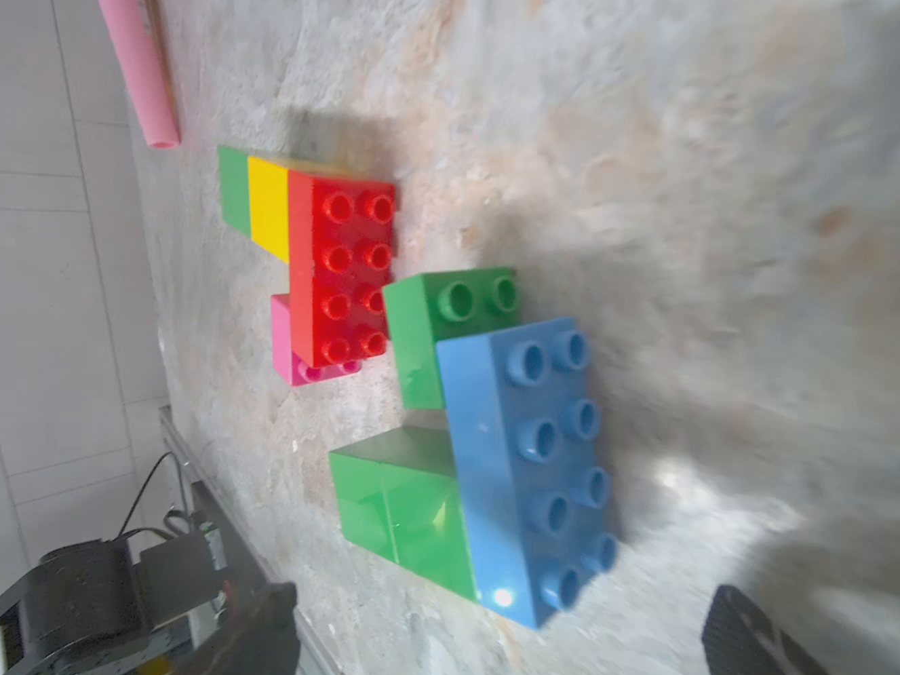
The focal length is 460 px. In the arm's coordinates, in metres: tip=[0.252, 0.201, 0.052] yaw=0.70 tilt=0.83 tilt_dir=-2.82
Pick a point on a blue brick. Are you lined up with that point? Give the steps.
Blue brick: pixel (519, 462)
Spot straight below the gripper: (520, 587)
Error right in the image: about -0.003 m
Error up in the image: about 0.026 m
Image right, in the arm's axes = (cos(yaw), sin(yaw)) = (cos(0.70), sin(0.70)) = (0.765, 0.644)
Image up, in the arm's axes = (-sin(yaw), cos(yaw)) = (-0.644, 0.765)
Move = error right * image right + error up * image up = -0.003 * (0.765, 0.644) + 0.026 * (-0.644, 0.765) = (-0.019, 0.018) m
New position = tip + move = (0.252, 0.201) + (-0.019, 0.018) = (0.233, 0.219) m
Length of the move = sqrt((-0.019)^2 + 0.018^2) = 0.026 m
Lined up (within 0.02 m)? 0.026 >= 0.02, so no
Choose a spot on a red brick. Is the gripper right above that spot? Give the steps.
Red brick: pixel (349, 264)
Spot straight below the gripper: (520, 587)
Error right in the image: about -0.095 m
Error up in the image: about 0.062 m
Image right, in the arm's axes = (cos(yaw), sin(yaw)) = (cos(0.70), sin(0.70)) = (0.765, 0.644)
Image up, in the arm's axes = (-sin(yaw), cos(yaw)) = (-0.644, 0.765)
Move = error right * image right + error up * image up = -0.095 * (0.765, 0.644) + 0.062 * (-0.644, 0.765) = (-0.113, -0.014) m
New position = tip + move = (0.252, 0.201) + (-0.113, -0.014) = (0.139, 0.187) m
Length of the move = sqrt((-0.113)^2 + (-0.014)^2) = 0.114 m
Lined up (within 0.02 m)? 0.114 >= 0.02, so no
